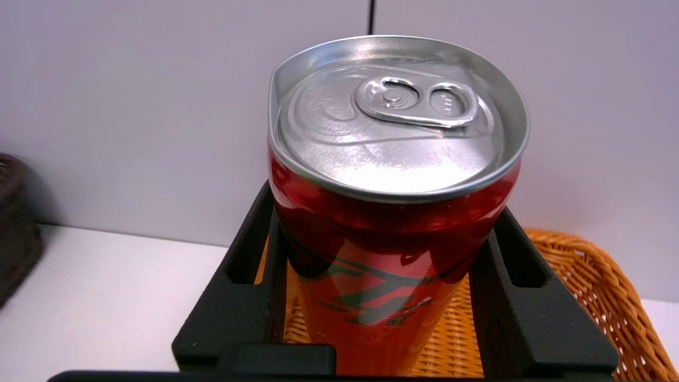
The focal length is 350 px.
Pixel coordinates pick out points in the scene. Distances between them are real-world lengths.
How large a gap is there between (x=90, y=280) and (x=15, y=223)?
0.276 ft

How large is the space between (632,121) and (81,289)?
494mm

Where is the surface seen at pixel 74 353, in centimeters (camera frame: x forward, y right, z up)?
(29.8, -23.4, -14.0)

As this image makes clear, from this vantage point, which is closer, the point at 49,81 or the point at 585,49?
the point at 585,49

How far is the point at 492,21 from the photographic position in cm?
20.2

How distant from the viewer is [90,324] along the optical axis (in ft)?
1.042

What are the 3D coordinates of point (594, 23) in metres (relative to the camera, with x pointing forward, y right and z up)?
(0.195, 0.144, 0.097)

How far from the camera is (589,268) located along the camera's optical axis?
0.272m

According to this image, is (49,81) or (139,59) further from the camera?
(49,81)

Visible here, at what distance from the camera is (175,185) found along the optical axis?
330 mm

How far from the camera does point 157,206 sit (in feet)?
1.161

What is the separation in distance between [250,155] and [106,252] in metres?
0.225

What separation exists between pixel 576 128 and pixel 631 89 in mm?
35

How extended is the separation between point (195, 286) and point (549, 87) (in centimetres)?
35.3

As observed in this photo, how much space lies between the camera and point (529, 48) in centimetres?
20.8

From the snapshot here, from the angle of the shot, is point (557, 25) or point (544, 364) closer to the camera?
point (544, 364)

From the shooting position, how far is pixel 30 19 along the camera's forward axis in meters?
0.238

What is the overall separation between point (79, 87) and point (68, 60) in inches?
0.86

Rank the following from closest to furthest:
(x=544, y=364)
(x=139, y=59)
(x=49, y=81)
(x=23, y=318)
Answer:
(x=544, y=364) < (x=139, y=59) < (x=49, y=81) < (x=23, y=318)

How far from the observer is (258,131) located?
0.276 meters

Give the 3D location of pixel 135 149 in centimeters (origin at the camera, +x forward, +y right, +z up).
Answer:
(30.7, -18.6, 3.9)

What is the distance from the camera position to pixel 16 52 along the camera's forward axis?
257mm

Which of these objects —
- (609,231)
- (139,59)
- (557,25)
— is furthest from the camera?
(609,231)
